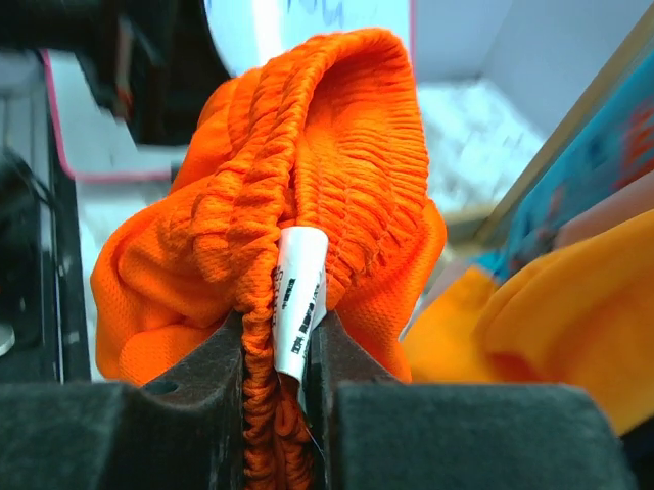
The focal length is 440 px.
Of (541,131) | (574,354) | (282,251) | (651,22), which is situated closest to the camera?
(282,251)

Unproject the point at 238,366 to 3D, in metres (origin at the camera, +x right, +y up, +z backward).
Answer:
(-0.018, -0.024, -0.087)

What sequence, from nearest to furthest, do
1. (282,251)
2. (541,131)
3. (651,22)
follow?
(282,251), (651,22), (541,131)

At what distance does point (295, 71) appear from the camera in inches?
5.20

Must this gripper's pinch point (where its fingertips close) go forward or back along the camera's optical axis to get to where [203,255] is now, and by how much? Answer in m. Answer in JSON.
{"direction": "back", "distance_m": 0.026}

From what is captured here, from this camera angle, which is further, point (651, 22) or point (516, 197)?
point (516, 197)

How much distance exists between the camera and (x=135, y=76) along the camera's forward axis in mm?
217

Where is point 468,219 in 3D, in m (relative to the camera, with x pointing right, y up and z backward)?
(0.165, 0.029, -0.526)

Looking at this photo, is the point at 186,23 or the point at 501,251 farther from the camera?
the point at 501,251

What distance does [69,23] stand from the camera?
21.0 centimetres

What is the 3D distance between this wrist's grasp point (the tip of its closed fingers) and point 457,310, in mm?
305

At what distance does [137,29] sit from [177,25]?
1.8 cm

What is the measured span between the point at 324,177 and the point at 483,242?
46.6 cm

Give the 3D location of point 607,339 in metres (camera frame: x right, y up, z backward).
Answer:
(0.133, -0.045, -0.213)

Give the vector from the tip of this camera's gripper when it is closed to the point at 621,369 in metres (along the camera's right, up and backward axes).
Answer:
(0.147, -0.037, -0.059)

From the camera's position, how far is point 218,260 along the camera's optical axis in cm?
12.3

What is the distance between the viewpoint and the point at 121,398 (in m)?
0.035

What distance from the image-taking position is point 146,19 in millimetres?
197

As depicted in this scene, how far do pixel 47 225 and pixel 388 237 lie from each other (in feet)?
1.478

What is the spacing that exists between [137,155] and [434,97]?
1.656ft

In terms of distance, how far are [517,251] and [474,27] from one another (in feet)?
1.978

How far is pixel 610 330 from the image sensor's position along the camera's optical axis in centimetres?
21.1

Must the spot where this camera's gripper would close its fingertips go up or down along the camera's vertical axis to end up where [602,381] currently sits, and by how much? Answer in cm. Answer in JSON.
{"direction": "down", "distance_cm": 4.7}

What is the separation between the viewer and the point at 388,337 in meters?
0.138

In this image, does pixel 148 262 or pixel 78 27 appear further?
pixel 78 27

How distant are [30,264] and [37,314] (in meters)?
0.057

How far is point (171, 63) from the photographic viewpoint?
21.5 cm
